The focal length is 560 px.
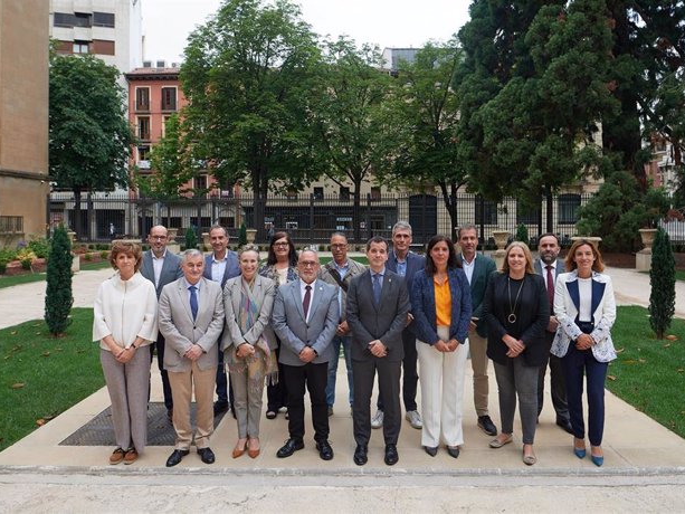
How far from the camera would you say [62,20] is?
55988mm

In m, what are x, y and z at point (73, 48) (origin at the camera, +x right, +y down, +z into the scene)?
(-27.16, -21.02, 56.45)

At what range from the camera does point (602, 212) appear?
71.4 feet

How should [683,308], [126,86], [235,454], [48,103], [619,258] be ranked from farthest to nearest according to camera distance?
[126,86], [48,103], [619,258], [683,308], [235,454]

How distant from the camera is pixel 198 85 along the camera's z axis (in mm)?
36549

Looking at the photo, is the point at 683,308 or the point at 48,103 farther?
the point at 48,103

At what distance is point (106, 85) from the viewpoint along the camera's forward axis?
40.7m

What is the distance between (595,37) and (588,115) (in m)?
2.95

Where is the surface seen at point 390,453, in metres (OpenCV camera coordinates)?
(0.42, 1.71, 4.87)

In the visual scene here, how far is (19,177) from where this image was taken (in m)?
30.6

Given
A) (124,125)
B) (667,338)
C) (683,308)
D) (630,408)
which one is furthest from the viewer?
(124,125)

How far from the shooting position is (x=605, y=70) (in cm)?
2159

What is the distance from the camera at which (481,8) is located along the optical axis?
89.3 ft

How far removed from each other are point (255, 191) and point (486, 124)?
1784cm

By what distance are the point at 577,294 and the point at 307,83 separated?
33.7 meters

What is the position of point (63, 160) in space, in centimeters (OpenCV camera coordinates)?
(-1978, -684, 3963)

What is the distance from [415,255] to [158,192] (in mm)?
51048

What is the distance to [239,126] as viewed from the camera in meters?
33.9

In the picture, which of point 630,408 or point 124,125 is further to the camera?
point 124,125

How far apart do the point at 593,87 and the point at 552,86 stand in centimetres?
151

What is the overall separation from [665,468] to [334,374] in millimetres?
3153

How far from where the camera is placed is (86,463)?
4875 mm

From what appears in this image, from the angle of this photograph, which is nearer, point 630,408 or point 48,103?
point 630,408
